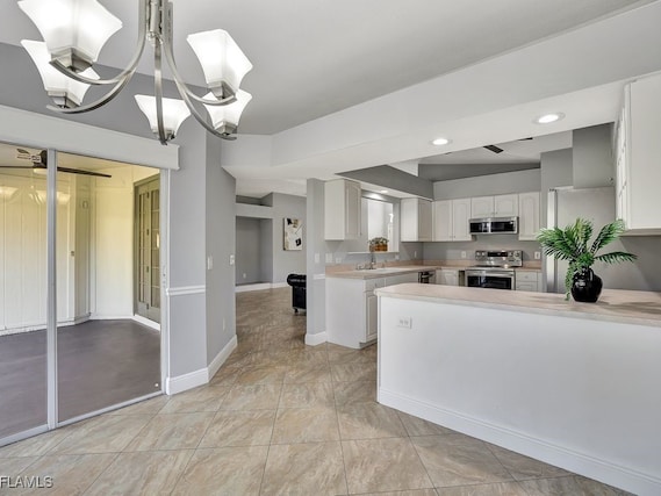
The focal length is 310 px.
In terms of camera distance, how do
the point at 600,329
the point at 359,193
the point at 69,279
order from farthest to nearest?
1. the point at 359,193
2. the point at 69,279
3. the point at 600,329

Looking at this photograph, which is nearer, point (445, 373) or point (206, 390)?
point (445, 373)

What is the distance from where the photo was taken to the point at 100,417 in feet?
8.13

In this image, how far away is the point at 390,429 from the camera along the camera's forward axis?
2216 mm

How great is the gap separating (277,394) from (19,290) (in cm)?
209

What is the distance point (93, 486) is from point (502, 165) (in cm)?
628

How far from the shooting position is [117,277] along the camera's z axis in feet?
9.89

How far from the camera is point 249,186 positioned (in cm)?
725

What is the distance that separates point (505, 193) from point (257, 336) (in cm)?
466

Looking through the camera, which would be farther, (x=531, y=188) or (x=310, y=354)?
(x=531, y=188)

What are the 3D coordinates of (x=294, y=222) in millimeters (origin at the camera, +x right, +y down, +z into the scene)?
(-1088, -791, 9762)

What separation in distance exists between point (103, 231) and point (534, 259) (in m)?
5.85

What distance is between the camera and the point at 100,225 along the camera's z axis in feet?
9.41

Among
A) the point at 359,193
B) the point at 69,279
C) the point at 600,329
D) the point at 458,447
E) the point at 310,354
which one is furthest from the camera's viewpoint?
the point at 359,193

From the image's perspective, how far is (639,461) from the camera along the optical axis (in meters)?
1.58

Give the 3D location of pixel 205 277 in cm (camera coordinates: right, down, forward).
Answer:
(-117, 27, 301)

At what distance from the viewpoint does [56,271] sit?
2.39 metres

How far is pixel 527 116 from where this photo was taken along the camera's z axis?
6.69ft

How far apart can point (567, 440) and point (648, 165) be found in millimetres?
1576

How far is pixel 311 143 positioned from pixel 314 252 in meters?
1.56

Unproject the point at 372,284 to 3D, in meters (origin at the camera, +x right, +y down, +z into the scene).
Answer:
(0.56, 0.47, 4.10)

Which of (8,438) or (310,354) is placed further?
(310,354)

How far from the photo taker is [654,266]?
252cm
